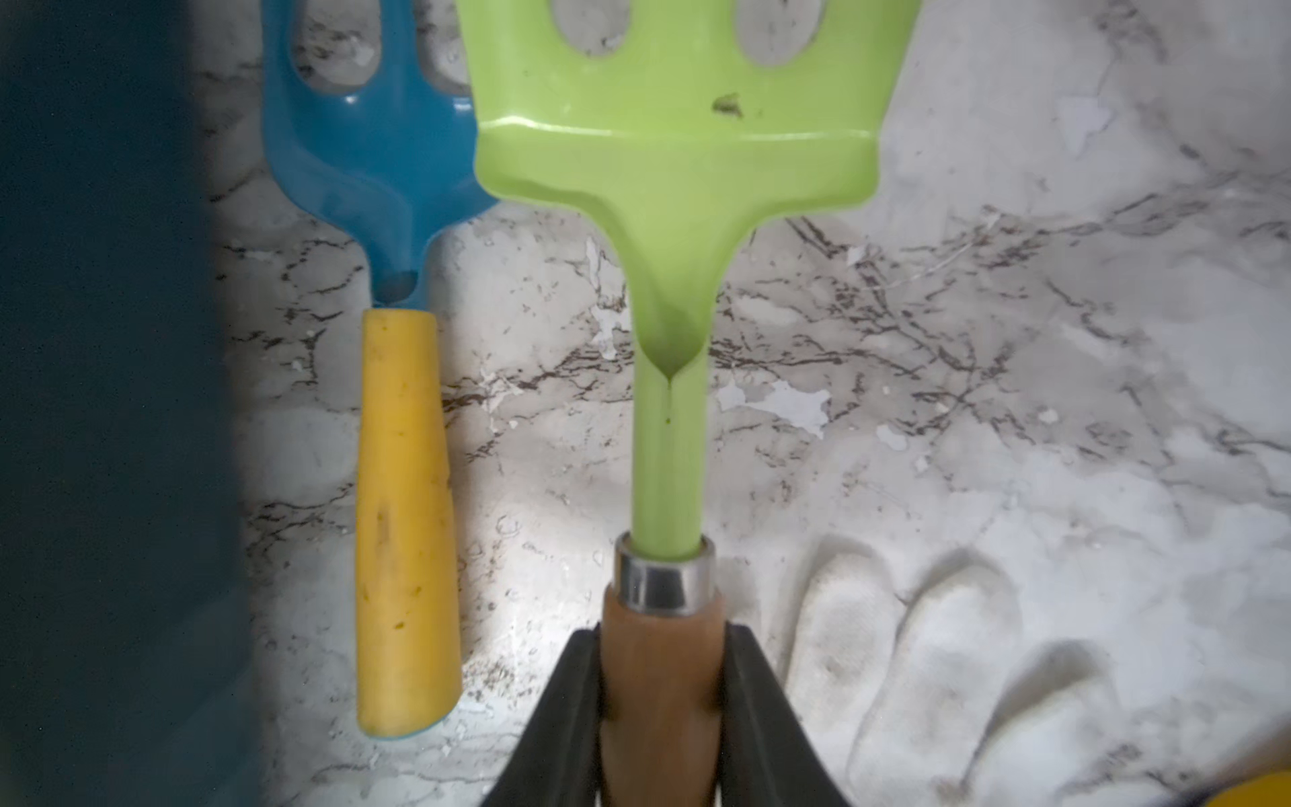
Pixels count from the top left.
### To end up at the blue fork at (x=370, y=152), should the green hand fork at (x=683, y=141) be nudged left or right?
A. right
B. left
B

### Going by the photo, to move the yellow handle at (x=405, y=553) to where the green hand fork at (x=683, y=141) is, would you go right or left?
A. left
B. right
B

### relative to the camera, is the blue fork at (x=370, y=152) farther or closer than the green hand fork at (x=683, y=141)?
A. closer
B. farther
B

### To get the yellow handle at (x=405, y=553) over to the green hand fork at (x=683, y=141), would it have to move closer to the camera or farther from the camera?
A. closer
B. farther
A

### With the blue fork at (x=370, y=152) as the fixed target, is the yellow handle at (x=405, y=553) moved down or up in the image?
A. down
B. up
B

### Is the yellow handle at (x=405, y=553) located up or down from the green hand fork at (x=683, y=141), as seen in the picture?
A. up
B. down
B

